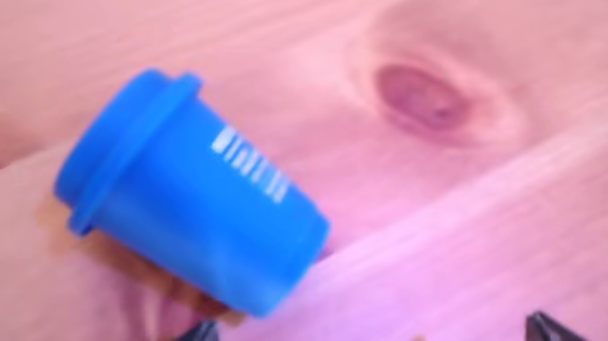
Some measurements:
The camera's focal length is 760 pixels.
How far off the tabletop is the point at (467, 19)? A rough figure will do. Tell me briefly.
Its height is 0 centimeters.

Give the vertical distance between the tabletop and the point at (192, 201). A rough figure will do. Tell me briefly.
It's 3 centimeters up.

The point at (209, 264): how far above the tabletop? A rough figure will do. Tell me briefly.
It's 2 centimeters up.

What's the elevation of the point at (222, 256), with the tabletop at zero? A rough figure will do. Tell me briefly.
It's 2 centimeters up.

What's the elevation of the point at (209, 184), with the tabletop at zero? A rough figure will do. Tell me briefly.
Its height is 3 centimeters.

